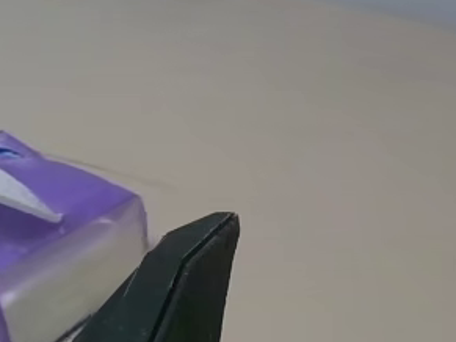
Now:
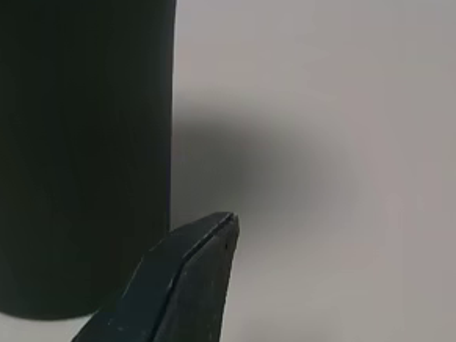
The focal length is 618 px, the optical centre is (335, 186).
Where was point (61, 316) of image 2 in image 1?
out of view
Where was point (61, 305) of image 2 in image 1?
out of view
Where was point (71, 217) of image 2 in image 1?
out of view
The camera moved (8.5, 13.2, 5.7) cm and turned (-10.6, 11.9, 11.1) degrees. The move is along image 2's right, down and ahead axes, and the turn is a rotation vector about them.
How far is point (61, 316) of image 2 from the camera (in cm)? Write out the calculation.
In image 1: out of view, so can't triangulate
Estimated depth: about 16.5 cm
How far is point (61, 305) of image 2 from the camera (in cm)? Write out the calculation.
In image 1: out of view, so can't triangulate
Estimated depth: about 16.2 cm
